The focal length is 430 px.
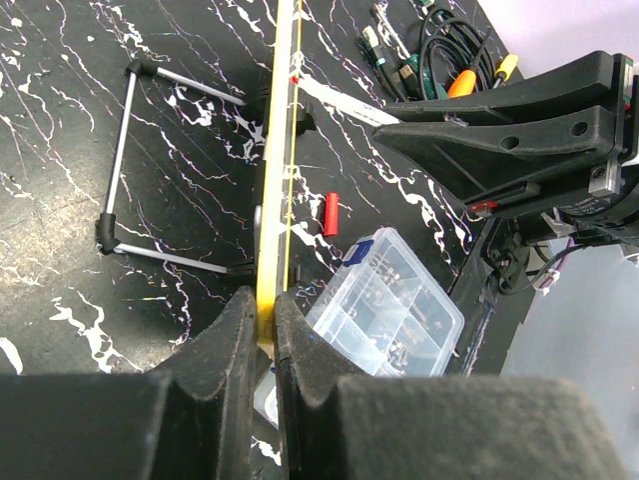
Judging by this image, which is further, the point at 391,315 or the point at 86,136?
the point at 391,315

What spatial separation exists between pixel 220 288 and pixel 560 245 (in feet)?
1.836

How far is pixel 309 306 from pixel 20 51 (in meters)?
0.294

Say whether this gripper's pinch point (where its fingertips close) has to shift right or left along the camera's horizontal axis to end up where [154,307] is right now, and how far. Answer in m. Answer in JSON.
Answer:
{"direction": "left", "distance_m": 0.101}

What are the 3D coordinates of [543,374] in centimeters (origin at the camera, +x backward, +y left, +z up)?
(-59.9, -29.3, -17.7)

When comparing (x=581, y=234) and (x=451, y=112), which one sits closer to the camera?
(x=451, y=112)

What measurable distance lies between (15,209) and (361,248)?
10.87 inches

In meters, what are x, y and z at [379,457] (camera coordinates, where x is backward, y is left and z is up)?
(-0.031, -0.004, -0.015)

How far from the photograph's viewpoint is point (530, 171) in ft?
0.853

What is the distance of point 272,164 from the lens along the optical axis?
142 millimetres

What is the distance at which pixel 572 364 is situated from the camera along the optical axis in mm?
650

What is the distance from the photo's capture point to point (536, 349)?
0.599 m

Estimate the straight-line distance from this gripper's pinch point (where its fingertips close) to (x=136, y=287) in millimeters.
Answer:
186

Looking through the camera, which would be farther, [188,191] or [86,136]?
[188,191]

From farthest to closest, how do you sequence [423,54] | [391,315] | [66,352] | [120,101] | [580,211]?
1. [423,54]
2. [391,315]
3. [120,101]
4. [580,211]
5. [66,352]

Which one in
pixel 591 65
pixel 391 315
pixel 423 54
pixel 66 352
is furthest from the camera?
pixel 423 54

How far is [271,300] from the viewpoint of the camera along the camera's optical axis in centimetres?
13.2

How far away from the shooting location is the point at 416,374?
40.1 centimetres

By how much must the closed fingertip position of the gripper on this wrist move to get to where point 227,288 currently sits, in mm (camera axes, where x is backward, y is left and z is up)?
(-193, 55, -20)

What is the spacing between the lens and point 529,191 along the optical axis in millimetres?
270

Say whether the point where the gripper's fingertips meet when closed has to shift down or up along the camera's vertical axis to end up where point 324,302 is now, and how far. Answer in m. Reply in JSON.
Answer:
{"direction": "down", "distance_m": 0.033}

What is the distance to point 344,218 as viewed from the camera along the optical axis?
0.433 m

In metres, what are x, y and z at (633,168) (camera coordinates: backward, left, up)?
(-0.264, -0.177, 0.041)

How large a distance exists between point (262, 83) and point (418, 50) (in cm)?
24.7

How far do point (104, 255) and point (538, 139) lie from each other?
276 millimetres

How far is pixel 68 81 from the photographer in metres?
0.291

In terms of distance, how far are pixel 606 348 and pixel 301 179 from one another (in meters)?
0.608
